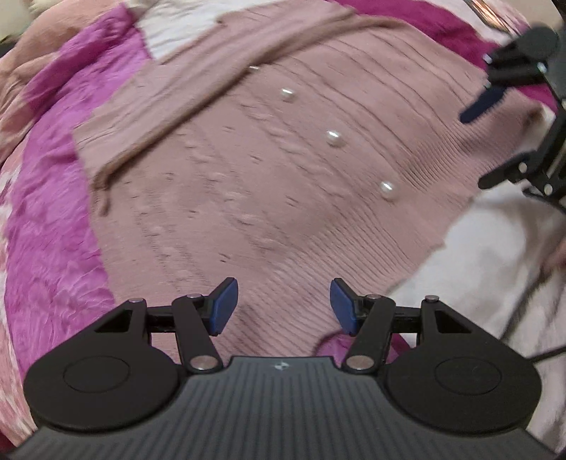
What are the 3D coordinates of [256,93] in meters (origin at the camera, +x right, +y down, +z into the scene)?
(-0.027, -0.131, 0.245)

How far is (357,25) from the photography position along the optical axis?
27.6 cm

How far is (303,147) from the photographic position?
216mm

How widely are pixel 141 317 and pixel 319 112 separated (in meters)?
0.22

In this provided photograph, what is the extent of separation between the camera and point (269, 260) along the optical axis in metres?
0.19

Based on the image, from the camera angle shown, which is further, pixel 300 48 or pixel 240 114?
pixel 300 48

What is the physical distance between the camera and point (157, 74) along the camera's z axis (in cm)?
32.8

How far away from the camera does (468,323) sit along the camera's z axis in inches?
2.73

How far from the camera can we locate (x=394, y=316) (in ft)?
0.30

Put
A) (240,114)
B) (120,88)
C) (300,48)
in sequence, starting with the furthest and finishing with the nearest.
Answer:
(120,88), (300,48), (240,114)

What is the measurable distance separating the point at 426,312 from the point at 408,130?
188mm

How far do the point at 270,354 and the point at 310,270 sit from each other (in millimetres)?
65

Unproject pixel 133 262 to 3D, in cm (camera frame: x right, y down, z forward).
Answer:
(-12.4, 3.3, 19.4)

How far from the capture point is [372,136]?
8.44 inches

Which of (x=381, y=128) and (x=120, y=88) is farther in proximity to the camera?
(x=120, y=88)

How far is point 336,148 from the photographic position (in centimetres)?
21.3

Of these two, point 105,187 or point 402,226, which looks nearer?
point 402,226

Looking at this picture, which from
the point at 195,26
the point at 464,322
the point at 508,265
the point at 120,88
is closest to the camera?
the point at 464,322

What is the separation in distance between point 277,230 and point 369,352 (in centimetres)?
13.9

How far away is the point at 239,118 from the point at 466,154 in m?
0.23

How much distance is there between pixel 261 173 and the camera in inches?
8.37

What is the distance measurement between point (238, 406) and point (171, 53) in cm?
49.1

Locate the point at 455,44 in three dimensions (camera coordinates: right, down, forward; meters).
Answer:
(0.253, -0.261, 0.259)
